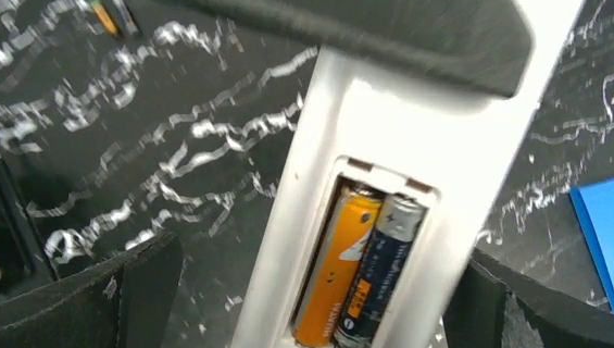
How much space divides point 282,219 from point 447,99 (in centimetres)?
4.6

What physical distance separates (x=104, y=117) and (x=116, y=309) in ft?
1.311

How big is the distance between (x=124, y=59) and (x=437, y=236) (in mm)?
444

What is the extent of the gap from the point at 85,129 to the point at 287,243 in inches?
16.40

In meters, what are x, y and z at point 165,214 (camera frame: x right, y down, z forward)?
(-0.128, 0.037, 0.434)

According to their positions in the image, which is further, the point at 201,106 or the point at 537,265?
the point at 201,106

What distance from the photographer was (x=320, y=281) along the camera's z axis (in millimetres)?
111

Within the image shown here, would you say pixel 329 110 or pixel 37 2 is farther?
pixel 37 2

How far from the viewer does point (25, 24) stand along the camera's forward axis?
1.651 feet

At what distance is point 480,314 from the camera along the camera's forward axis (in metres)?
0.102

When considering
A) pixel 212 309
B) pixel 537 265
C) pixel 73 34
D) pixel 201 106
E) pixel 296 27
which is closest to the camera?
pixel 296 27

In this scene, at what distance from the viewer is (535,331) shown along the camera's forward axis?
0.075 metres

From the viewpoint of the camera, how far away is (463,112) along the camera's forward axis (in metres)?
0.096

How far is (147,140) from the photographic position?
45.2cm

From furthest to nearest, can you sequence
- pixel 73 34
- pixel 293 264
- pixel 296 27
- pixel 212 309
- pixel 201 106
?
pixel 73 34, pixel 201 106, pixel 212 309, pixel 293 264, pixel 296 27

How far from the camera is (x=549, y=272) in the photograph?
368 mm

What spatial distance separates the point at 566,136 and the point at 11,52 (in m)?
0.543

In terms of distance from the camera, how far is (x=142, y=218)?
1.435 feet

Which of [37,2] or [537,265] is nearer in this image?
[537,265]

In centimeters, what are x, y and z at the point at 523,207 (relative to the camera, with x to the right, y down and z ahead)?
(18.0, 2.8, 38.2)

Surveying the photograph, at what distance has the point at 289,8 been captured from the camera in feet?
0.285

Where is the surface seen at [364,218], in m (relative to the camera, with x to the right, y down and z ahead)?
(0.013, 0.010, 0.104)
